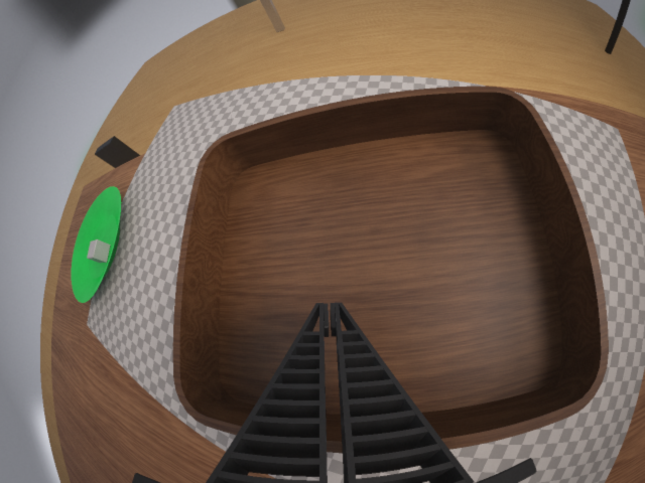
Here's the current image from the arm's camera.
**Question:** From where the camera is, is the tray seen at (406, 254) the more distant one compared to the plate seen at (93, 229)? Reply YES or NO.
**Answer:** NO.

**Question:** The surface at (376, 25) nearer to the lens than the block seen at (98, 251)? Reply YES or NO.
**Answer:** NO.

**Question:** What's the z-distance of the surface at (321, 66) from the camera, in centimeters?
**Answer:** Approx. 146.7 cm.

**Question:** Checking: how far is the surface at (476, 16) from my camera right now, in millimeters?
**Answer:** Approx. 1311 mm.

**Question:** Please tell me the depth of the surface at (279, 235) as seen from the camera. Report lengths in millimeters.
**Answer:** Approx. 177 mm.

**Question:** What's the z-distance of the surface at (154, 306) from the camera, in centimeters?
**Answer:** Approx. 19.8 cm.

